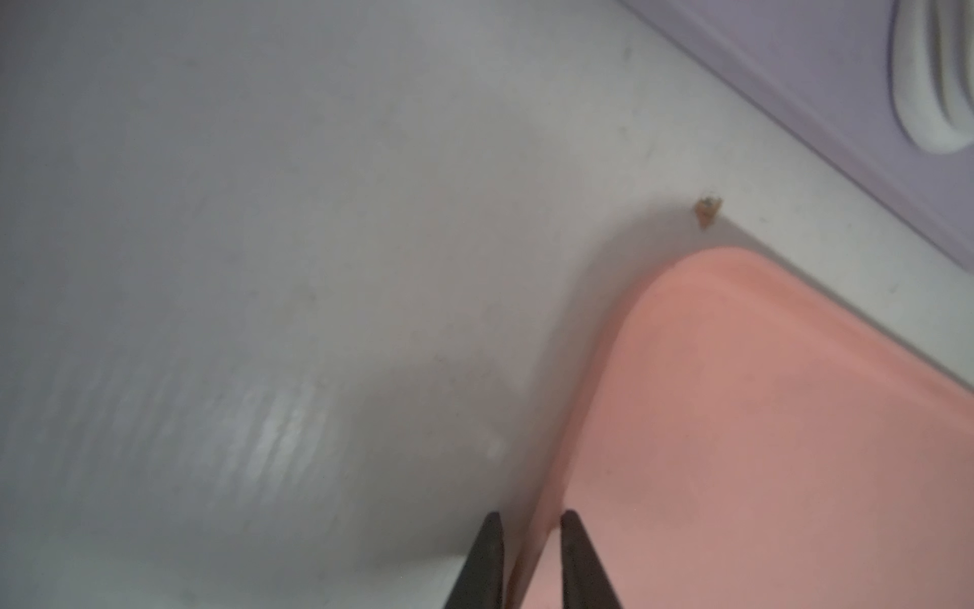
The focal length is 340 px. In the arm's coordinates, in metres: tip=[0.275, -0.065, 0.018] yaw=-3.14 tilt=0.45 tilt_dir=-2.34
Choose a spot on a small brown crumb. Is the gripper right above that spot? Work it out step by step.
Small brown crumb: at (707, 210)
Spot straight below the gripper: (499, 501)
Error right in the picture ≈ 0.065 m
Error up in the picture ≈ 0.078 m
Picture right, in the arm's axes = (cos(yaw), sin(yaw)) = (cos(-3.14), sin(-3.14)) = (-1.000, -0.002)
Picture up, in the arm's axes = (-sin(yaw), cos(yaw)) = (0.002, -1.000)
Move = error right × picture right + error up × picture up = 0.065 × (-1.000, -0.002) + 0.078 × (0.002, -1.000) = (-0.065, -0.078) m
Target = tip + move = (0.275, -0.065) + (-0.065, -0.078) = (0.210, -0.143) m
Length of the move = √((-0.065)² + (-0.078)²) = 0.102 m
Lined up (within 0.02 m)? 0.102 ≥ 0.02, so no
